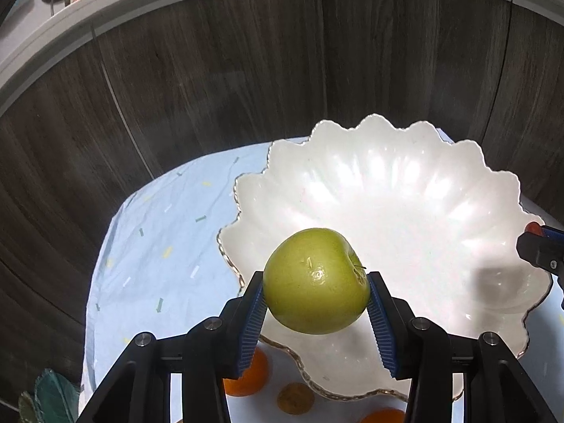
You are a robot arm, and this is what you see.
Does the green apple measure wider than 23 millimeters across?
=> yes
The white scalloped bowl vs the green apple, which is nearer the lens?
=> the green apple
For this image, determine the depth of the orange at (253, 378).
=> about 141 millimeters
